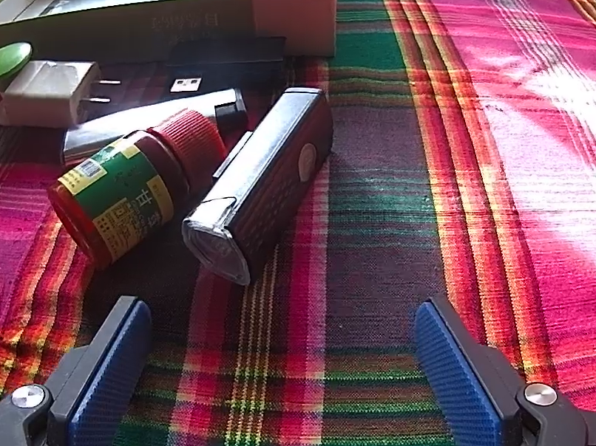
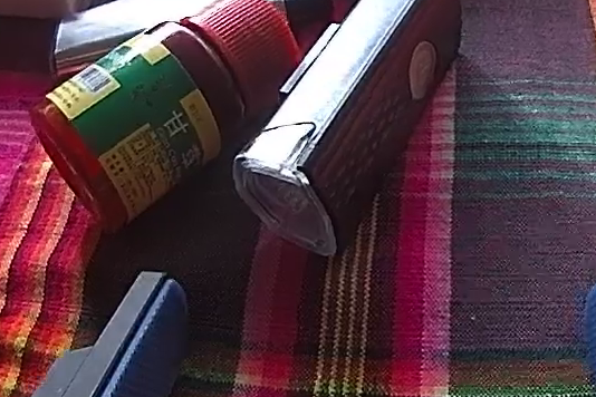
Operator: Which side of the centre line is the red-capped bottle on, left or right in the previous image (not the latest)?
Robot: Left.
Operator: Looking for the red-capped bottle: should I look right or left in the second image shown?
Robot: Left.
